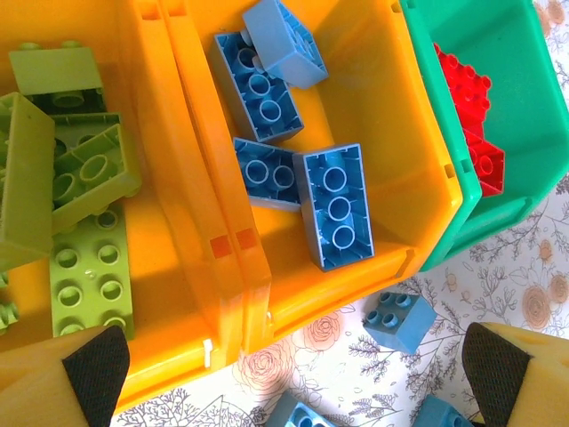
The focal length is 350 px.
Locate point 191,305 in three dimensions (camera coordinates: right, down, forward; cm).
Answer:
(-5.1, 4.9, 18.4)

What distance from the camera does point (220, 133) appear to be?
0.127m

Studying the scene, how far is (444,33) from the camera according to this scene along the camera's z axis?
0.859 feet

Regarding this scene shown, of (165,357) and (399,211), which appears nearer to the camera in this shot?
(165,357)

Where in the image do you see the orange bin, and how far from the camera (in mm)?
[382,107], 194 mm

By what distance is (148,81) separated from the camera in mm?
125

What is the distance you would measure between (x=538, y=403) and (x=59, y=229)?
15.9 cm

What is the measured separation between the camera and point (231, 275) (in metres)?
0.122

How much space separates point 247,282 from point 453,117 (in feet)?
0.446

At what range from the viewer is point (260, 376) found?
201 millimetres

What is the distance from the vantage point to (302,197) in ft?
0.610

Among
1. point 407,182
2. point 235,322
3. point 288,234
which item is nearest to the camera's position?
point 235,322

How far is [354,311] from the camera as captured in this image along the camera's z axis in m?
0.232

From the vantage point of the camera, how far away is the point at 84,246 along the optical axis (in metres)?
0.153

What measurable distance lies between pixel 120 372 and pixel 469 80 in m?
0.250

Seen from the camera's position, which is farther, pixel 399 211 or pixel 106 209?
pixel 399 211

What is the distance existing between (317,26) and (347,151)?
0.092m

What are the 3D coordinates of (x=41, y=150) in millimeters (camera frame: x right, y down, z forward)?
(-96, -25, 134)
